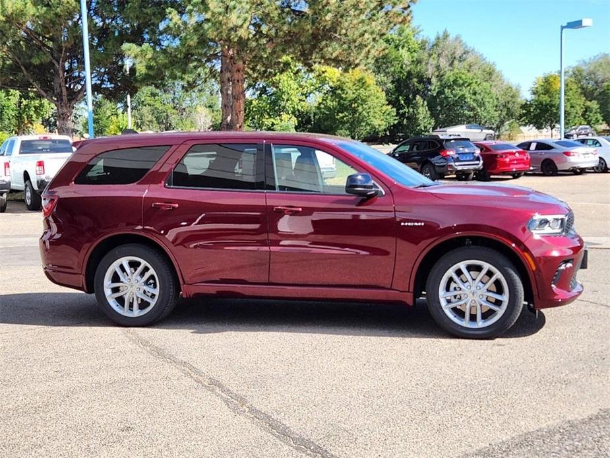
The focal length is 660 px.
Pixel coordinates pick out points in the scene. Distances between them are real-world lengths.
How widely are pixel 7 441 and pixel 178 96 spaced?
2942 inches

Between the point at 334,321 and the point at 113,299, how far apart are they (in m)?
2.01

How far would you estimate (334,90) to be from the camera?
57.4 meters

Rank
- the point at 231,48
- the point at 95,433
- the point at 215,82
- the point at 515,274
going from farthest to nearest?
the point at 215,82 > the point at 231,48 > the point at 515,274 > the point at 95,433

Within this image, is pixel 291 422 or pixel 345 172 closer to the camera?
pixel 291 422

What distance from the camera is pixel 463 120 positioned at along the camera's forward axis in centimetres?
6612

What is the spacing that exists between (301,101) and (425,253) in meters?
51.5

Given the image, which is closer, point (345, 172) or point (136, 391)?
point (136, 391)

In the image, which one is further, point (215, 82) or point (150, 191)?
point (215, 82)

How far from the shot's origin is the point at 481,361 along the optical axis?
4828 millimetres

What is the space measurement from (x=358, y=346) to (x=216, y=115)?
7283 centimetres

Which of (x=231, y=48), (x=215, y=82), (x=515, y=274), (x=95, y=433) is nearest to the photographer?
(x=95, y=433)

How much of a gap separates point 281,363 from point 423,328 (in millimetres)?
1503

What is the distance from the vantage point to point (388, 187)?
548 cm

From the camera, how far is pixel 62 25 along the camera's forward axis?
24734 millimetres

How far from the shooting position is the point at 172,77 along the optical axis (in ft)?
74.1

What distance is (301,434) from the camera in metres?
3.66

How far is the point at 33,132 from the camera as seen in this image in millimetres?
55219

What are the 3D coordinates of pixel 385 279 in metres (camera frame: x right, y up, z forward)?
(0.66, -0.41, 5.46)

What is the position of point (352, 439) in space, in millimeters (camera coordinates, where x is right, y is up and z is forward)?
(257, -1135, 3588)

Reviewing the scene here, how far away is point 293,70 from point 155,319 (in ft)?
70.8

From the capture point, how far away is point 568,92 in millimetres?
72312

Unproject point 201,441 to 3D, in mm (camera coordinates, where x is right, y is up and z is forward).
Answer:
(-564, -1154, 3613)
